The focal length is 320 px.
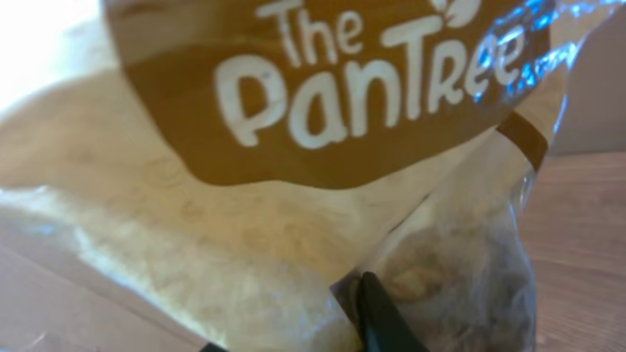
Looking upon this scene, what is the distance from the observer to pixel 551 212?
428mm

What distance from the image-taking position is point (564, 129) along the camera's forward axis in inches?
18.11

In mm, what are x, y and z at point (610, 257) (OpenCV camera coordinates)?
(322, 88, 342)

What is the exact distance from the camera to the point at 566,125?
45.2 cm

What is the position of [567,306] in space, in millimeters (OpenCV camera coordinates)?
(280, 143, 346)

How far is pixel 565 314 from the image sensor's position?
34.3cm

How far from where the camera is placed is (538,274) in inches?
15.49

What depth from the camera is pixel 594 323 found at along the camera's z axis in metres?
0.32

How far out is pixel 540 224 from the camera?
16.97 inches

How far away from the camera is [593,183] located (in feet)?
1.34

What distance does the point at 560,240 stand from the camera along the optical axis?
1.297 ft

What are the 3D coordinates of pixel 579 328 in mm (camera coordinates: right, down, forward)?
(276, 157, 327)
